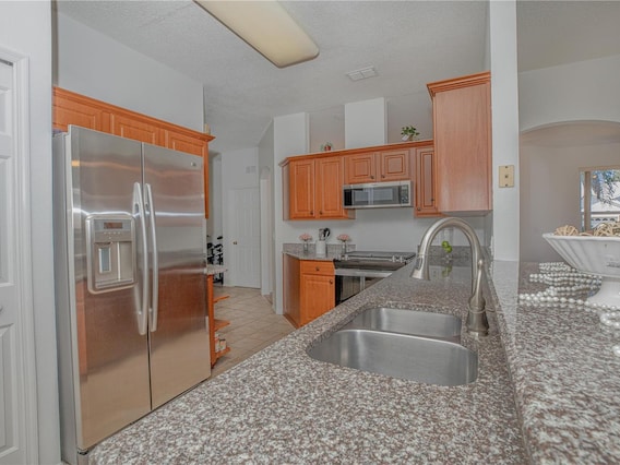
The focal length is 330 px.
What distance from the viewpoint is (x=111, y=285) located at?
1893 mm

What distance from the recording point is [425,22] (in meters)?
2.43

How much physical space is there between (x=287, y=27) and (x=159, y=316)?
7.02 ft

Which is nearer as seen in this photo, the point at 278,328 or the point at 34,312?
the point at 34,312

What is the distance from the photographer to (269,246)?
5891 millimetres

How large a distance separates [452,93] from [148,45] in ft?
7.99

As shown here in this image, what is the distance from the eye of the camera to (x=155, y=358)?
7.15ft

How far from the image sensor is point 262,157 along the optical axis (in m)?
5.75

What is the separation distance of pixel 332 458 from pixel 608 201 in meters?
7.00

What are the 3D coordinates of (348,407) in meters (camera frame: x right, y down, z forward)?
(0.07, 0.31, 0.57)

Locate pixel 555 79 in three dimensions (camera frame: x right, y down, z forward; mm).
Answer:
(2413, -1510, 3189)

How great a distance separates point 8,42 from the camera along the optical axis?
62.7 inches

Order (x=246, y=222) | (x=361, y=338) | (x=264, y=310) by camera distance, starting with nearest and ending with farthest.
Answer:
(x=361, y=338) → (x=264, y=310) → (x=246, y=222)

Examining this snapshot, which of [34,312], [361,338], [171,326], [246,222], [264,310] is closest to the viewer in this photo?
[361,338]

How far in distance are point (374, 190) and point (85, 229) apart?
9.34 feet

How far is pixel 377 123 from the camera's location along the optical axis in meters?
4.02

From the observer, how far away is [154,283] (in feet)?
7.07

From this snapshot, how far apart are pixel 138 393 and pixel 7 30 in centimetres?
207

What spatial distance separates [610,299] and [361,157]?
132 inches

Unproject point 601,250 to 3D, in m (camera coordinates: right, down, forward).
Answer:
(0.62, 0.04, 0.69)

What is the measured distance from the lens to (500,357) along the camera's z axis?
0.78 meters

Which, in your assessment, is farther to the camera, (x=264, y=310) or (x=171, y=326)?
(x=264, y=310)

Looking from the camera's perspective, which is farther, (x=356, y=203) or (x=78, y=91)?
(x=356, y=203)
